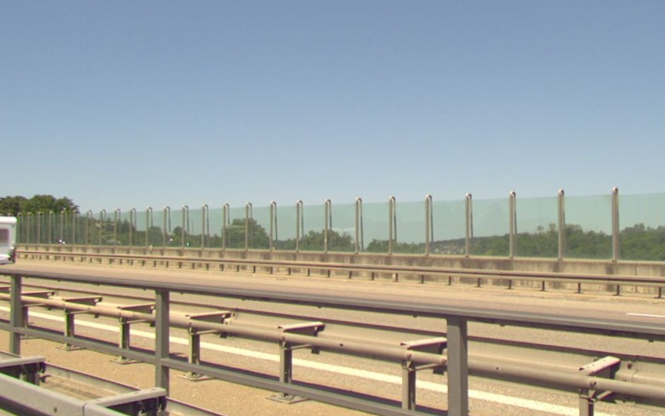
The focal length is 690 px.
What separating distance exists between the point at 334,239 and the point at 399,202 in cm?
425

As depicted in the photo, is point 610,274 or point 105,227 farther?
point 105,227

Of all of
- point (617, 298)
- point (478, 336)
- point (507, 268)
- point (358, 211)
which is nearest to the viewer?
point (478, 336)

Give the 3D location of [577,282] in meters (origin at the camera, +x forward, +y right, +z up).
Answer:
(22.48, 8.18, -2.40)

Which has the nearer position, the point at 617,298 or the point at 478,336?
the point at 478,336

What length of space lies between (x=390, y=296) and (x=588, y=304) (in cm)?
625

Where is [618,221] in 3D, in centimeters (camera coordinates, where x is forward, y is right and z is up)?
(2274, 969, -46)

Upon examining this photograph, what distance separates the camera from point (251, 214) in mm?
36842

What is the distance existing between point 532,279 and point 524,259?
172 cm

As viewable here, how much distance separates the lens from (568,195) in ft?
80.3

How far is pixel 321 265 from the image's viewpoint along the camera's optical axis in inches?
1285

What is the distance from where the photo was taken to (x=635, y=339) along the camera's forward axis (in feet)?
36.7

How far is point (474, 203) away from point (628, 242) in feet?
21.0

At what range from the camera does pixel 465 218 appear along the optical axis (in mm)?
27156

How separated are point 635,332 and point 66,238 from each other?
47.1 m

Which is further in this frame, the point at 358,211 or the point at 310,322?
the point at 358,211

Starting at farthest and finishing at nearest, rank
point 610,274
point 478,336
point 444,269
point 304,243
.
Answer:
1. point 304,243
2. point 444,269
3. point 610,274
4. point 478,336

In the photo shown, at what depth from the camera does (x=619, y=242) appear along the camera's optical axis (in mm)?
22787

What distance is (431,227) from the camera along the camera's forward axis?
28.5 m

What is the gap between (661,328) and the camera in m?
13.3

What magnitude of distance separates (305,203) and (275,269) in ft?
11.6

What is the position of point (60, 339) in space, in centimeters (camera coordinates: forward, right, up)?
(956, -372, -175)

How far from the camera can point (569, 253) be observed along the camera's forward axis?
24199mm
